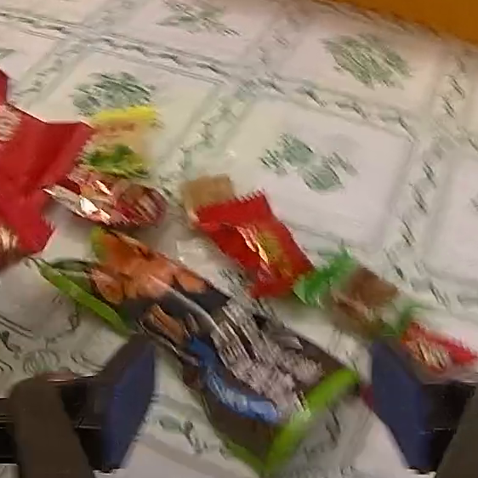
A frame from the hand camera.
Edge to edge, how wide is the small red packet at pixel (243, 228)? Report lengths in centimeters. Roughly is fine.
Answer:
2
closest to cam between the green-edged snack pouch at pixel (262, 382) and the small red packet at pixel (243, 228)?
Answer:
green-edged snack pouch
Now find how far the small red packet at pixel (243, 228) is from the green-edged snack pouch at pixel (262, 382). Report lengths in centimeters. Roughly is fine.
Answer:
6
